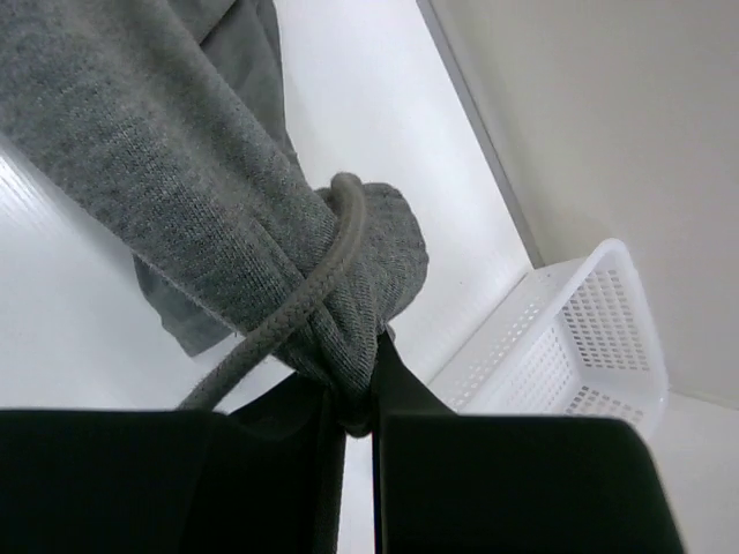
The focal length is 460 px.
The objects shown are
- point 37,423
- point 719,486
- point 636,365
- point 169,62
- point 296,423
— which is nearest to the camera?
point 37,423

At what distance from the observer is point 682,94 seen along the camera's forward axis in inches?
13.68

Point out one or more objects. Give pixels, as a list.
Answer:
- grey drawstring cord (289, 312)

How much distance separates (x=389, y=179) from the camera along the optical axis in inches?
17.18

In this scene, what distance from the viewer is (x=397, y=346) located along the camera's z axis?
1.508ft

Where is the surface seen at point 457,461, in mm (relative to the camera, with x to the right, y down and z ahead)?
(5, 13, 32)

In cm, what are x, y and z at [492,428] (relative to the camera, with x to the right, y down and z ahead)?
(0.8, 1.1, 3.3)

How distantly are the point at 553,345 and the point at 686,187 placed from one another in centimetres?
26.1

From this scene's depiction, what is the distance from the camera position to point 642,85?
36.5cm

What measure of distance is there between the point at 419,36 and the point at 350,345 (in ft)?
1.387

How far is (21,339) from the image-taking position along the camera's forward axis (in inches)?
11.32

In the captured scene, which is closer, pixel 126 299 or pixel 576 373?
pixel 126 299

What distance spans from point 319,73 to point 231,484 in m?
0.397

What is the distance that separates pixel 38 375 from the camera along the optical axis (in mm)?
295

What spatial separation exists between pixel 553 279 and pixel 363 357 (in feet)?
1.354

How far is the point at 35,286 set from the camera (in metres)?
0.289

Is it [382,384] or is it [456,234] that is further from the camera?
[456,234]

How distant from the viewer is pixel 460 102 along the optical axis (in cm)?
47.9
